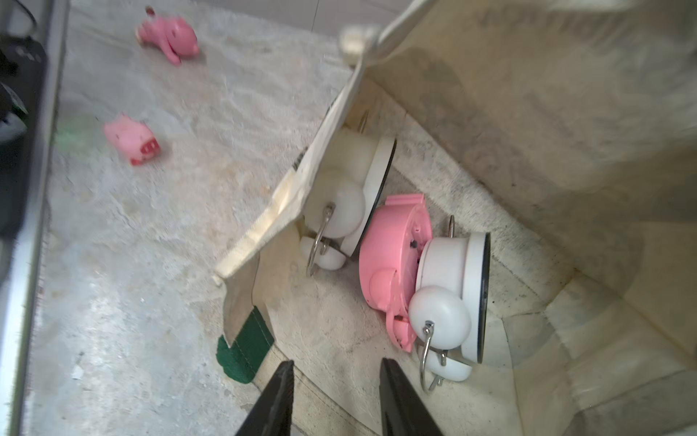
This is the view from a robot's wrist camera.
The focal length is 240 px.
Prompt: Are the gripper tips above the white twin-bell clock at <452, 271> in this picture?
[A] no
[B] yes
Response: [A]

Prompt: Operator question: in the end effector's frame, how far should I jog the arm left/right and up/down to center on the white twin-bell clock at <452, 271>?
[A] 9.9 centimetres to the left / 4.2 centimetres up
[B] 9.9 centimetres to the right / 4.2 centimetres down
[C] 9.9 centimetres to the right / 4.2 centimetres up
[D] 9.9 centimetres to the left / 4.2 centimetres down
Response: [B]

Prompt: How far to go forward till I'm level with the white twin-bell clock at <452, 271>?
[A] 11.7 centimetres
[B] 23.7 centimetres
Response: [A]

